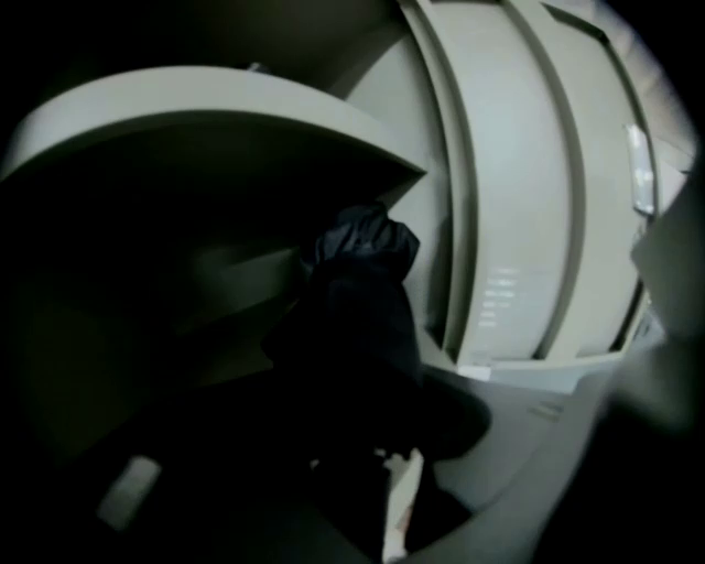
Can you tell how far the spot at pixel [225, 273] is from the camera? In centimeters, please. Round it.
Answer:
Approx. 31 centimetres
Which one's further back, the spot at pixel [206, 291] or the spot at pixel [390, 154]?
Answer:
The spot at pixel [206, 291]
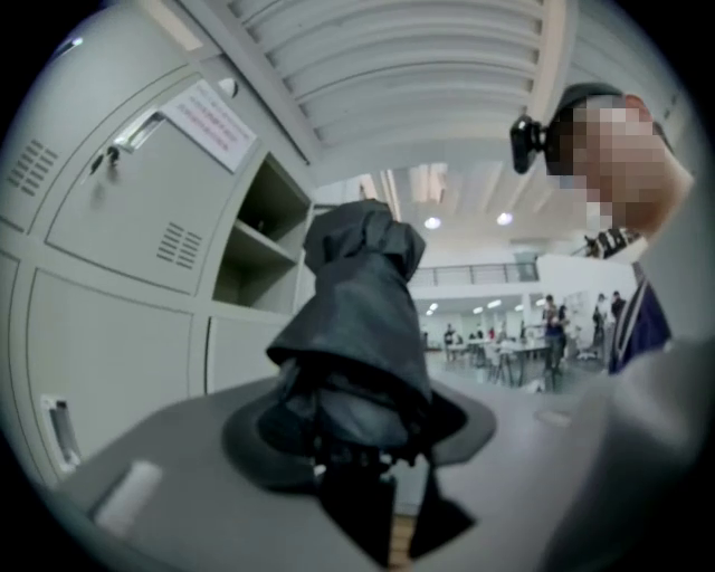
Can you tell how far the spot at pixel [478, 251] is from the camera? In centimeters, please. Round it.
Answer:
Approx. 505 centimetres
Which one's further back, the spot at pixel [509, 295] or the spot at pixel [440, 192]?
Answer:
The spot at pixel [509, 295]
